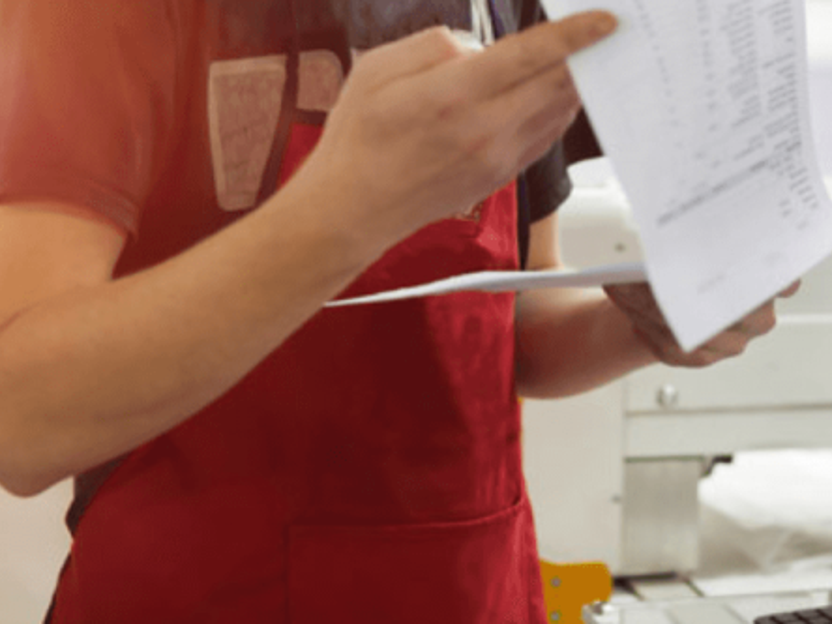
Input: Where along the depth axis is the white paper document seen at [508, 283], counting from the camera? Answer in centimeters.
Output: The camera is 165.3 cm from the white paper document seen at [508, 283].
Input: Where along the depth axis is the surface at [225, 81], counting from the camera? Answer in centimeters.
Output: The camera is 186.8 cm from the surface at [225, 81].
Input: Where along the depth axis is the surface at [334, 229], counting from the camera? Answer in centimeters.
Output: The camera is 162.5 cm from the surface at [334, 229].
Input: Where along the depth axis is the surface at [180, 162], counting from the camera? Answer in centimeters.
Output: The camera is 187.4 cm from the surface at [180, 162].
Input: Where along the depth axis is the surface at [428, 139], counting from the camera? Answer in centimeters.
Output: The camera is 158.2 cm from the surface at [428, 139].
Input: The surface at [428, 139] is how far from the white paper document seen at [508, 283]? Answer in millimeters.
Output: It comes to 113 mm.
